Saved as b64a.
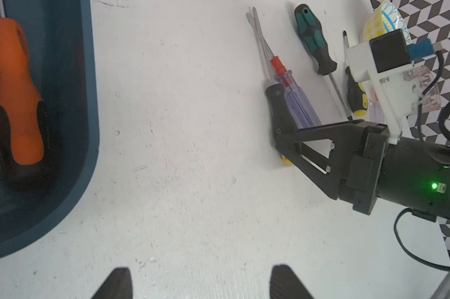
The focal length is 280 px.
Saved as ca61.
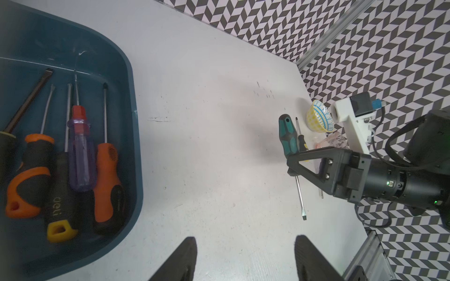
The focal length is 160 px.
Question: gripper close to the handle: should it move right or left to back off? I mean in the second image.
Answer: Right.

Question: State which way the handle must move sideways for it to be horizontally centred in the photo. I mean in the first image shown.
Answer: Left.

